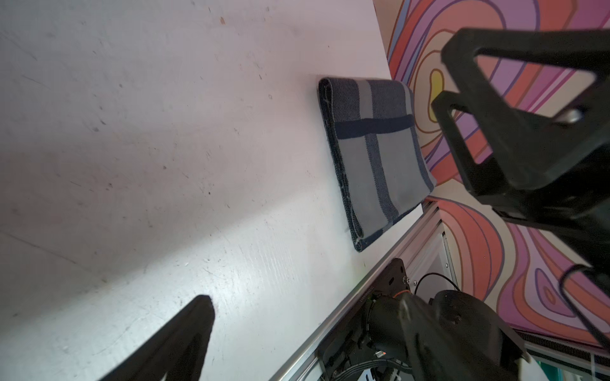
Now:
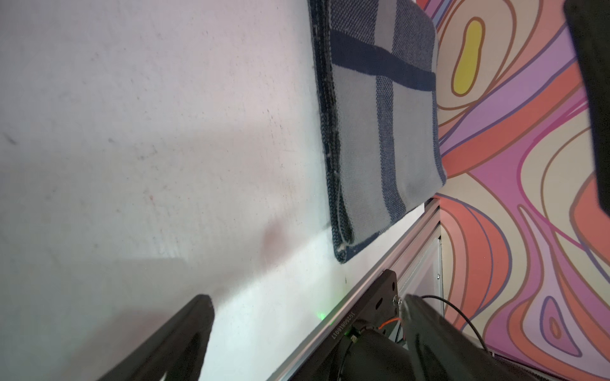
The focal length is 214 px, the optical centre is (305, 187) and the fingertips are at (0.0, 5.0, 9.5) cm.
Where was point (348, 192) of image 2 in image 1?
[356, 207]
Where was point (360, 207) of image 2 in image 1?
[364, 215]
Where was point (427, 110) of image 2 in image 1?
[408, 141]
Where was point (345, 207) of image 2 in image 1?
[356, 216]
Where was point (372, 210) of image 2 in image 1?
[373, 216]
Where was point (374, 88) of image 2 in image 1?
[364, 143]
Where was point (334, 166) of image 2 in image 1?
[346, 193]
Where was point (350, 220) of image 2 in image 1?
[360, 223]
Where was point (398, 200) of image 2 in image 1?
[392, 207]
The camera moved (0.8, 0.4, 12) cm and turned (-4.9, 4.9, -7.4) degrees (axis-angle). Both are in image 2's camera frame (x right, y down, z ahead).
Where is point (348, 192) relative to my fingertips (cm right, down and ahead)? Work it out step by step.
Match in image 1: (356, 207)
Lens distortion: small, but non-square pixels can throw off triangulation
Depth ≈ 16.1 cm
Right of the camera = (x − centre x) × depth ÷ focal length = (348 − 305) × 16.1 ÷ 214 = 3.2 cm
Down from the camera = (y − centre y) × depth ÷ focal length = (192 − 187) × 16.1 ÷ 214 = 0.4 cm
Offset = (right, down, depth) − fingertips = (3.2, 0.4, 16.1) − (0.0, 5.0, 9.5) = (3.2, -4.6, 6.6) cm
If I closed now, would that point be between the fingertips? no
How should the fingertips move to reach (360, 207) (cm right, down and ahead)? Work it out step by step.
Match in image 1: (364, 215)
Lens distortion: small, but non-square pixels can throw off triangulation
Depth ≈ 16.8 cm
Right of the camera = (x − centre x) × depth ÷ focal length = (360 − 305) × 16.8 ÷ 214 = 4.3 cm
Down from the camera = (y − centre y) × depth ÷ focal length = (207 − 187) × 16.8 ÷ 214 = 1.6 cm
Offset = (right, down, depth) − fingertips = (4.3, 1.6, 16.8) − (0.0, 5.0, 9.5) = (4.3, -3.4, 7.3) cm
If I closed now, would that point be between the fingertips? no
